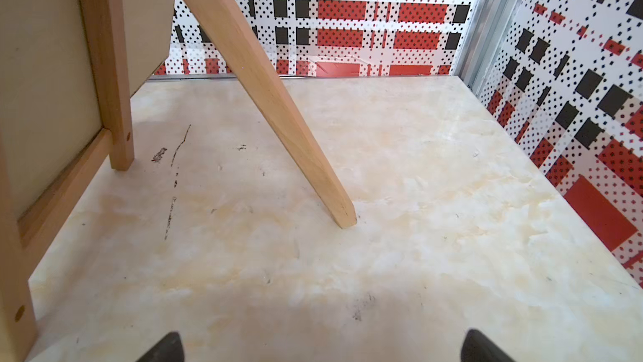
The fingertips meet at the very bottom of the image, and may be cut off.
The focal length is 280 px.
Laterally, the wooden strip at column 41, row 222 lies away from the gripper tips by 0.153 m to the left.
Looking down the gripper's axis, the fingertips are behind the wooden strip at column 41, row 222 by 0.068 m.
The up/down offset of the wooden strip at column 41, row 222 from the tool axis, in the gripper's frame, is 0.004 m up.
